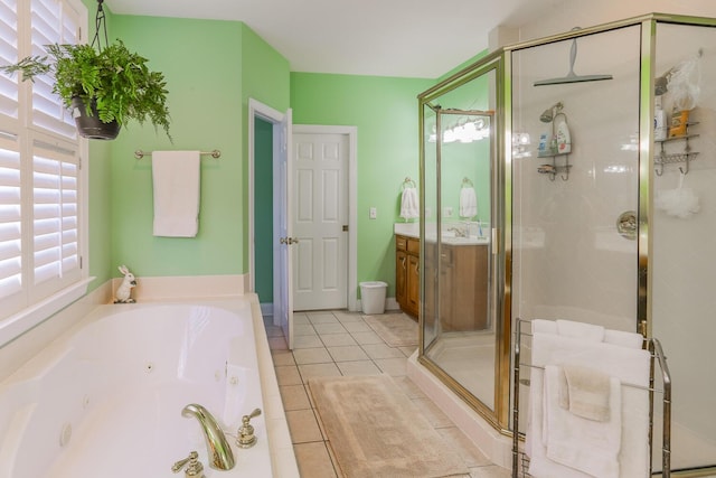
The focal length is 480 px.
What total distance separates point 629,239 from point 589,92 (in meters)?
0.90

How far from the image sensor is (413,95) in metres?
5.38

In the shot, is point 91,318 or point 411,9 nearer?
point 91,318

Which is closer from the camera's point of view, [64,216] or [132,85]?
[132,85]

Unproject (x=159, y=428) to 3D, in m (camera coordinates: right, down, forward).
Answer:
(-0.96, 0.91, 2.33)

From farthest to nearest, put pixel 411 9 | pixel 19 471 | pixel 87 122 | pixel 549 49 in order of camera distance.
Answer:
pixel 411 9 → pixel 549 49 → pixel 87 122 → pixel 19 471

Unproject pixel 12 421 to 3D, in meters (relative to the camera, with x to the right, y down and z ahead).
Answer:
(-1.24, 0.66, 1.74)

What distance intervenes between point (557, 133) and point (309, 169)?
120 inches

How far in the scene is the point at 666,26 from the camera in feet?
6.60

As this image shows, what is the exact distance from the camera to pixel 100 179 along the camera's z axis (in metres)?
3.12

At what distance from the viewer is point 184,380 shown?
9.41 feet

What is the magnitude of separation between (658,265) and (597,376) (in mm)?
755

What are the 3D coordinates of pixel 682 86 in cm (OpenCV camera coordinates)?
(151, -70, 223)

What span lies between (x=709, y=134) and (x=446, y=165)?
151 cm

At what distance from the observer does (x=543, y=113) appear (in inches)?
109

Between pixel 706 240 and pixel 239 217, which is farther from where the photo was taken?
pixel 239 217

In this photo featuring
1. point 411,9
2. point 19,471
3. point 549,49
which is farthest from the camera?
point 411,9

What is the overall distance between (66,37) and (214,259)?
1.65 metres

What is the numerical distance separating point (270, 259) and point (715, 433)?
13.1 ft

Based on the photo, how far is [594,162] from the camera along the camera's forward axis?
8.56ft

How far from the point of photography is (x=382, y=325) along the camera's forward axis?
4867 millimetres

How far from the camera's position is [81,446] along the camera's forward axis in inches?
84.0

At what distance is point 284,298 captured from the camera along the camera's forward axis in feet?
14.5
